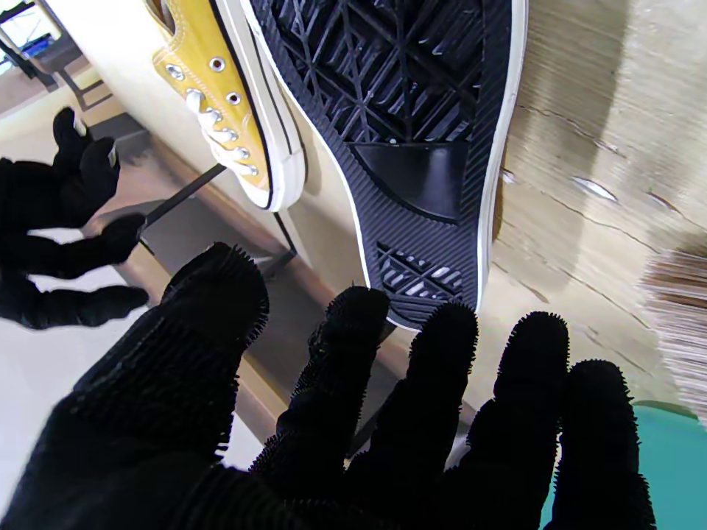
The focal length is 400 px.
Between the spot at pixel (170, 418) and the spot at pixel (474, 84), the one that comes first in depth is the spot at pixel (170, 418).
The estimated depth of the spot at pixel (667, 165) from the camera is 5.2 inches.
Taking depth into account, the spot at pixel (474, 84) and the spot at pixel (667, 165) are 2.8 inches apart.
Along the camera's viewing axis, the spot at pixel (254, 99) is 11.7 inches out.
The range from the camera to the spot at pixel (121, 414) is 2.3 inches.
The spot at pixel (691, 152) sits 4.9 inches from the camera.
